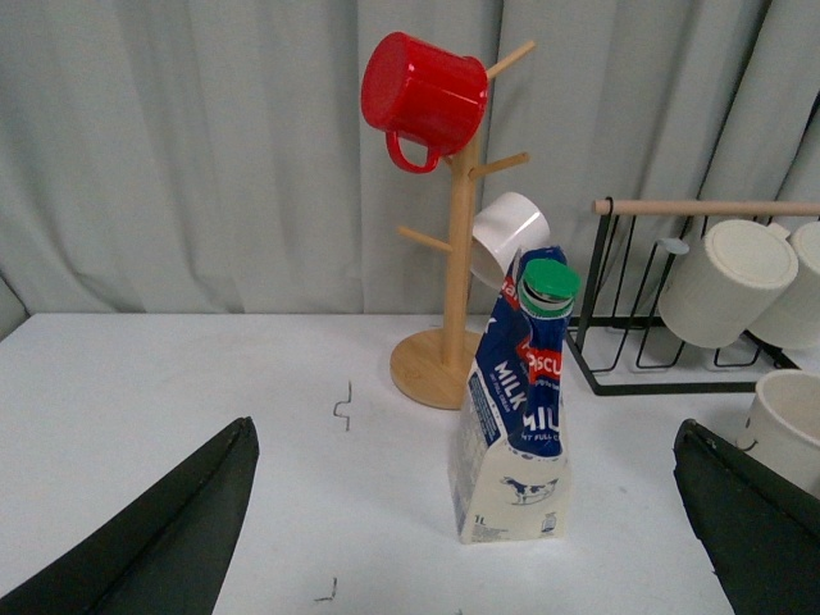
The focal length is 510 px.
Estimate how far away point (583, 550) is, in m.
0.359
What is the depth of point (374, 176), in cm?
50.0
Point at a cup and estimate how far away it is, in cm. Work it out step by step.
Pixel: (423, 90)
Endpoints: (398, 166), (439, 49)
Apparent size = sqrt((439 - 398)**2 + (166 - 49)**2) = 124 px
True size ~ 8.3 cm
Distance from the camera = focal length * true size / apparent size = 510 * 8.3 / 124 = 34.1 cm
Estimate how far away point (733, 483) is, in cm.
8.3
